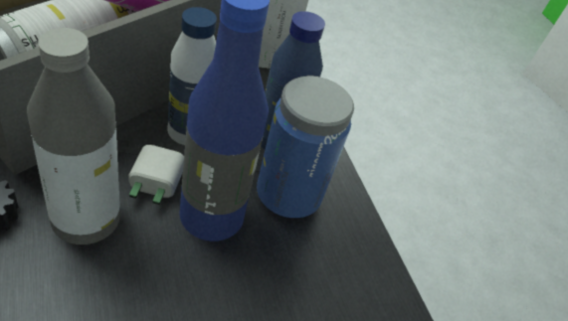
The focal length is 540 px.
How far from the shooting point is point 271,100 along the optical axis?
1.720 feet

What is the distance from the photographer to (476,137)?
1.92 meters

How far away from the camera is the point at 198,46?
18.56 inches

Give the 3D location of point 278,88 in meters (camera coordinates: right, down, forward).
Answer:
(-0.006, -0.068, 0.509)

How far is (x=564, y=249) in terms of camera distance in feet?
5.40

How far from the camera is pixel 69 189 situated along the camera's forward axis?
40.0 centimetres

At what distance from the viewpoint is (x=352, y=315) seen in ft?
1.51

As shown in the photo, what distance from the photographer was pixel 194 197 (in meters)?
0.45

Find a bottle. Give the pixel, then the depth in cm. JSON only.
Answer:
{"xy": [75, 140], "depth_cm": 36.3}

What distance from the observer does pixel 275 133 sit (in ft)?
1.49
